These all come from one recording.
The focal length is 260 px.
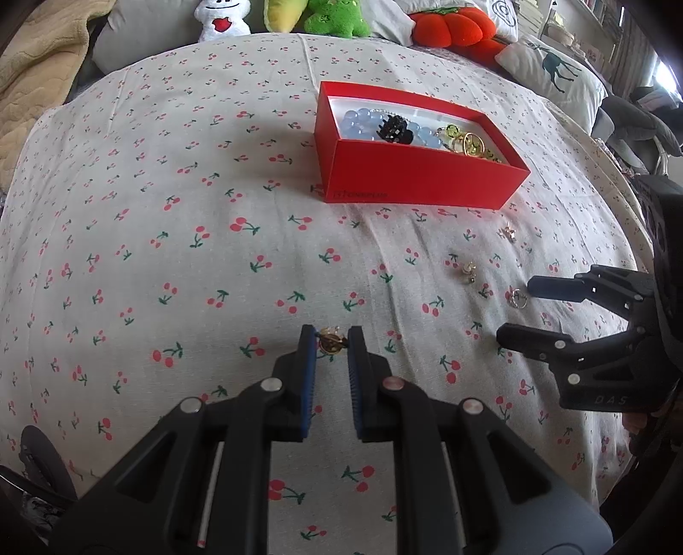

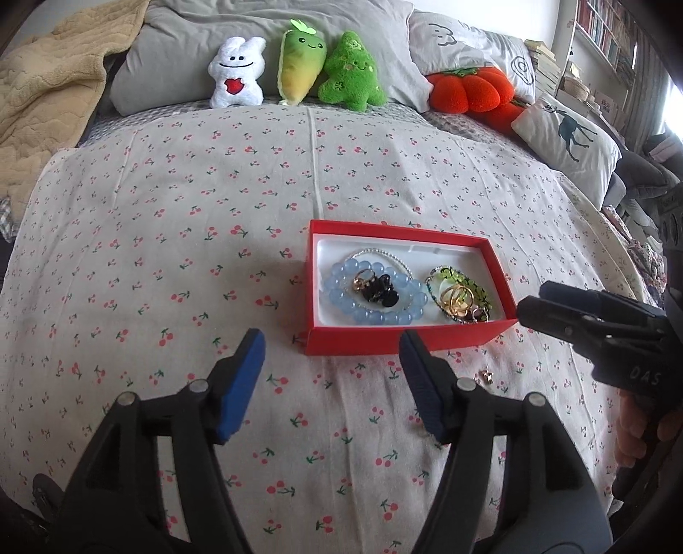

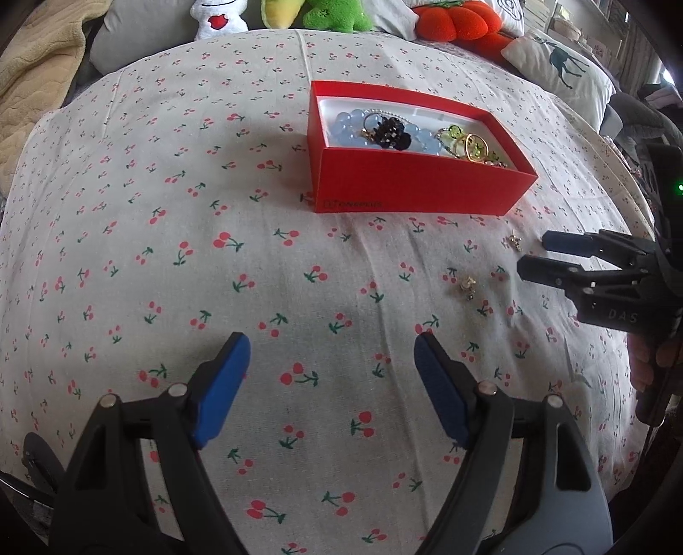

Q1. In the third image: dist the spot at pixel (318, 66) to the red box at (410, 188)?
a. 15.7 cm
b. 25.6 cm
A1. b. 25.6 cm

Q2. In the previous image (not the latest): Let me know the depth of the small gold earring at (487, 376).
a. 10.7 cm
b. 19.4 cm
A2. b. 19.4 cm

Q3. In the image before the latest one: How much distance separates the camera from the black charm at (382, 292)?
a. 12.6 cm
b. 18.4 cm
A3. b. 18.4 cm

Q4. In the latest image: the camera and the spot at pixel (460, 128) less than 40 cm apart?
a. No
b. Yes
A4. b. Yes

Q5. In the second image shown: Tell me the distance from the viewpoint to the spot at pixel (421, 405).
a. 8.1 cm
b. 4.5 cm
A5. a. 8.1 cm

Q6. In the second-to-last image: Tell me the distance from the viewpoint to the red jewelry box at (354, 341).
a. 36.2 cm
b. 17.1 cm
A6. b. 17.1 cm

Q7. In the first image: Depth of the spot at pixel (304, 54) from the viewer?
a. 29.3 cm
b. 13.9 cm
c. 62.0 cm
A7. a. 29.3 cm

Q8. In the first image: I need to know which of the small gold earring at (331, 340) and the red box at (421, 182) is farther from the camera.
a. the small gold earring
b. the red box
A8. b. the red box

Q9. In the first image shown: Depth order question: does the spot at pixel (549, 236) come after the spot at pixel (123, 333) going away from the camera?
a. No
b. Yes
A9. b. Yes

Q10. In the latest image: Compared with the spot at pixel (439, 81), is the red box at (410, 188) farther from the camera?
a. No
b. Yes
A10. a. No

